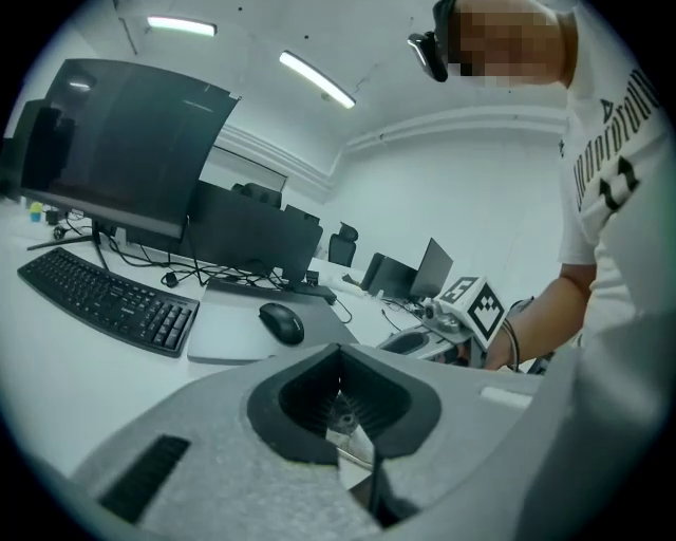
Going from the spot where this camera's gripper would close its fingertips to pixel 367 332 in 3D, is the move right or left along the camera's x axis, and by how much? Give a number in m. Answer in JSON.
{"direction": "right", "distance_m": 0.086}

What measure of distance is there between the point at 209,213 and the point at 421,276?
1.066m

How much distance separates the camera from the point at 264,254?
20.21 inches

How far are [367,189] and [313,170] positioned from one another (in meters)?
1.225

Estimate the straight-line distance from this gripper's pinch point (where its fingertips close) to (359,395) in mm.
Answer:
39

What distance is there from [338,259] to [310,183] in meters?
2.639

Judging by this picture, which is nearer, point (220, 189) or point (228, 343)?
point (228, 343)

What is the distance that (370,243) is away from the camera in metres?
2.406

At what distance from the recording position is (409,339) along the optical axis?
210 millimetres

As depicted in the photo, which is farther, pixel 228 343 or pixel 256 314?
pixel 256 314

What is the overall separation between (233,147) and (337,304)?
12.286ft

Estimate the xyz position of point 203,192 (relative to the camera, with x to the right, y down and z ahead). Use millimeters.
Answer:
(-384, -210, 345)

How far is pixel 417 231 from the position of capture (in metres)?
1.840

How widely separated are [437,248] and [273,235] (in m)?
0.973

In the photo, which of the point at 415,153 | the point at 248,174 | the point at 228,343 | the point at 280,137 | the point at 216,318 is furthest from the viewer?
the point at 248,174

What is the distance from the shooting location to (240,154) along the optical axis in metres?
2.575

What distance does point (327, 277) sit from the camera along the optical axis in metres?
0.801

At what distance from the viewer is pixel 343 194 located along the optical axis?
10.421 ft

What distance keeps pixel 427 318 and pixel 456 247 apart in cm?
169.1

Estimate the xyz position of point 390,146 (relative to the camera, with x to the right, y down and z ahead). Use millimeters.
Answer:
(940, -2218, 2438)

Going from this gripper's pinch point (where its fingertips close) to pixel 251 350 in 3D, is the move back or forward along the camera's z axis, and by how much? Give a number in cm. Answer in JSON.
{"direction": "forward", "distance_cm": 12.2}

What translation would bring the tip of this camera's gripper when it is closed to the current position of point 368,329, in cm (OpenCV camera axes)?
(9.4, 16.4, 42.0)

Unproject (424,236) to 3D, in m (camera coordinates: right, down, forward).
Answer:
(1.025, -0.372, 1.769)

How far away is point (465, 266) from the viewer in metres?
1.362

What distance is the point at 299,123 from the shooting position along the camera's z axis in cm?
244.4

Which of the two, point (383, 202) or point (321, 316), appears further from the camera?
point (383, 202)

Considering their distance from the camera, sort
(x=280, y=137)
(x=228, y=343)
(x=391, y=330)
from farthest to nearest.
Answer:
1. (x=280, y=137)
2. (x=391, y=330)
3. (x=228, y=343)
